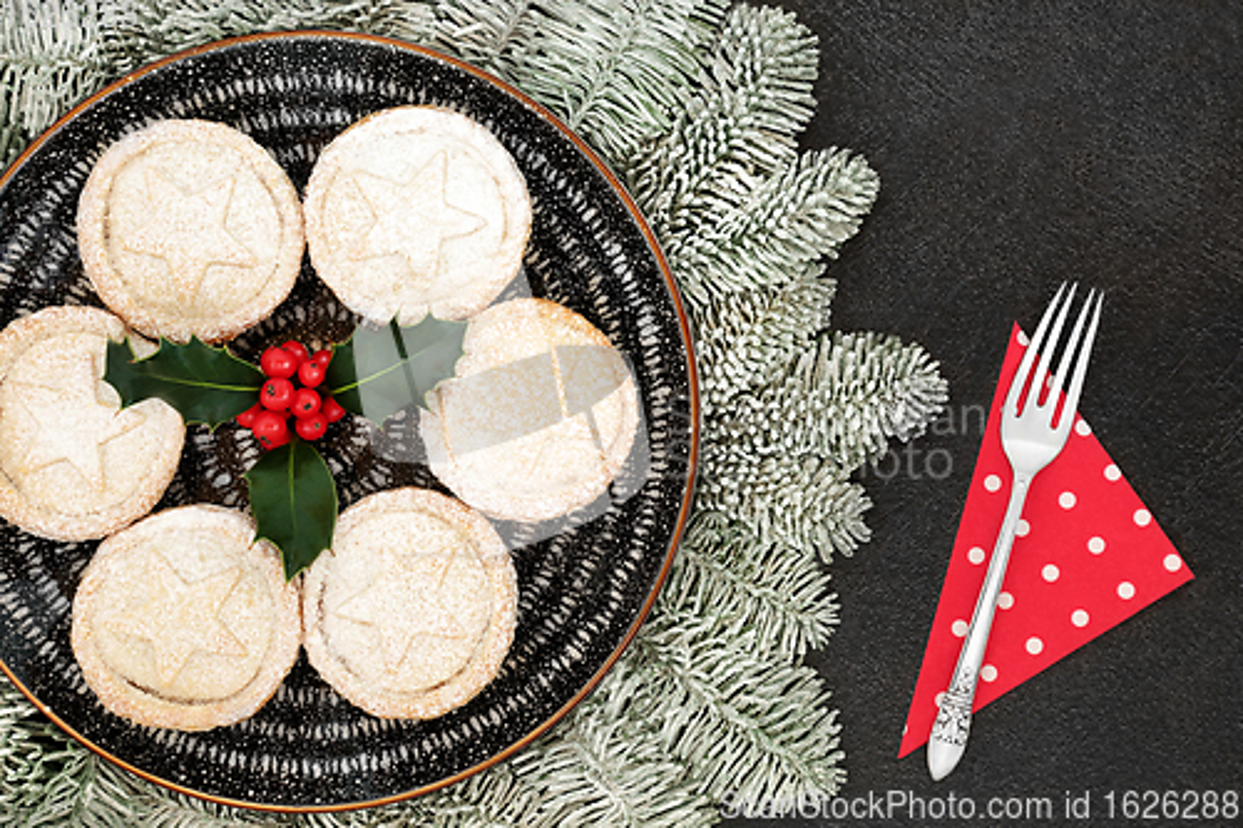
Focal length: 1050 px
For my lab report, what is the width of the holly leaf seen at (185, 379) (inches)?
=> about 0.9 inches
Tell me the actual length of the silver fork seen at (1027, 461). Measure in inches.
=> about 6.4 inches
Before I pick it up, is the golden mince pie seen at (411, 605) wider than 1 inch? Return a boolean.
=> true
